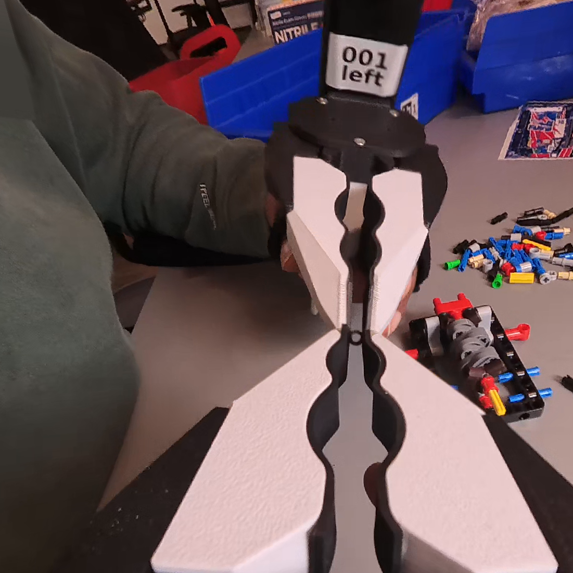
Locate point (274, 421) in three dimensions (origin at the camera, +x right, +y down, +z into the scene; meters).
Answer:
(-0.002, 0.030, 0.090)

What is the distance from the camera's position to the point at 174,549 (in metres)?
0.063

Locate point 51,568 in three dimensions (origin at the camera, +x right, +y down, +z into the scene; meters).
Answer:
(-0.116, 0.144, 0.210)

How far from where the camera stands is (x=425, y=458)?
0.242 ft

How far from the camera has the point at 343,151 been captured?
0.227 meters

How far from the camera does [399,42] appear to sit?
0.228m

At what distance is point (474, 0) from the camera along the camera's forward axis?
0.661 meters

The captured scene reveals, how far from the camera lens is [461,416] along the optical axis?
8.4cm

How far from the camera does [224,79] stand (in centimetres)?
60.0

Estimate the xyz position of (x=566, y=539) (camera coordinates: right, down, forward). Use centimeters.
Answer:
(4.5, 4.0, 5.3)

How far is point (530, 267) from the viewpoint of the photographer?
0.954 ft

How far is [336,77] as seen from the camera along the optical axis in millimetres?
251
